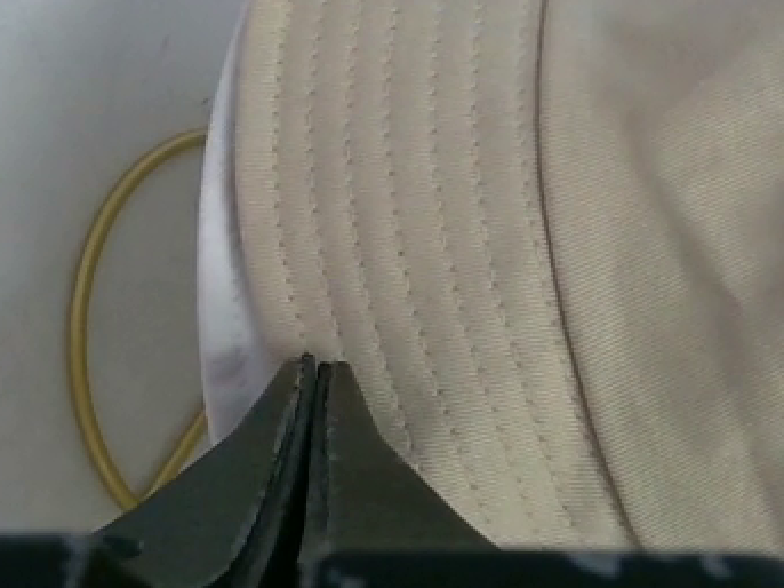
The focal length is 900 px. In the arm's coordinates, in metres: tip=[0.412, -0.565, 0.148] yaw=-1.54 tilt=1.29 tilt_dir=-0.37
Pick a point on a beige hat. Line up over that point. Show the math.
Beige hat: pixel (691, 243)
Where the gripper would land: (231, 379)
Error right in the picture ≈ 0.031 m
Error up in the picture ≈ 0.021 m
Picture right, in the arm's axes = (cos(yaw), sin(yaw)) = (cos(-1.54), sin(-1.54)) = (0.031, -1.000)
Picture up, in the arm's axes = (-sin(yaw), cos(yaw)) = (1.000, 0.031)
Move = error right × picture right + error up × picture up = 0.031 × (0.031, -1.000) + 0.021 × (1.000, 0.031) = (0.022, -0.030) m
Target = tip + move = (0.412, -0.565) + (0.022, -0.030) = (0.434, -0.595) m
Distance to move = √(0.022² + (-0.030)²) = 0.037 m
Lined up before moving (within 0.02 m)? 0.037 ≥ 0.02, so no
